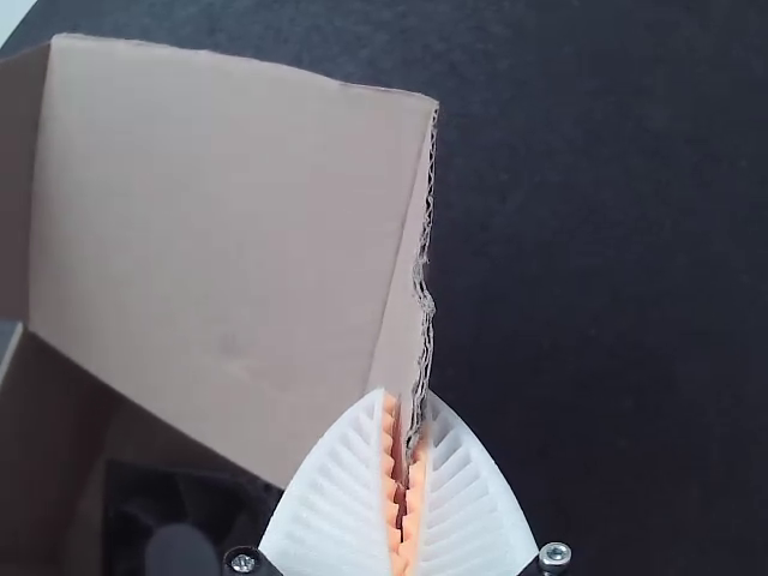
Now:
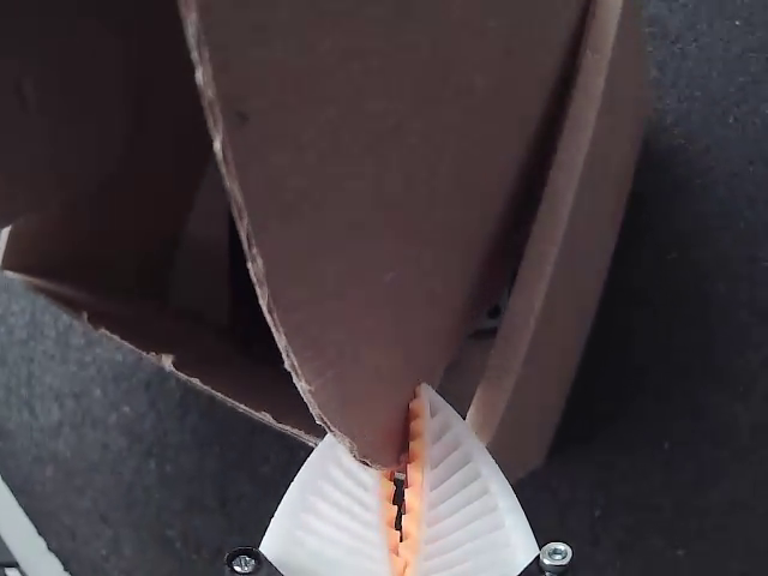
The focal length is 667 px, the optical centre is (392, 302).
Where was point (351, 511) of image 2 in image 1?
moved
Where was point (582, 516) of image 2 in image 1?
out of view
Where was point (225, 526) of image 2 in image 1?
out of view
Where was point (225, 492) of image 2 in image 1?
out of view
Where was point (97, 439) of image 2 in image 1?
out of view
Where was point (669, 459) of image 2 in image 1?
out of view
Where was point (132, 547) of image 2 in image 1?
out of view
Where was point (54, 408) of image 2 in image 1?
out of view
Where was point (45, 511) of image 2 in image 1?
out of view
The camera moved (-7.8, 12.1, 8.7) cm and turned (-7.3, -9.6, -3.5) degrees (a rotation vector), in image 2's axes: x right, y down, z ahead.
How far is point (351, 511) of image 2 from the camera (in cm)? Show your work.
In image 1: it moved, so can't triangulate
Depth ≈ 11.7 cm
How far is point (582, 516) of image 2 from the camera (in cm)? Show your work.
In image 1: out of view, so can't triangulate
Depth ≈ 19.2 cm
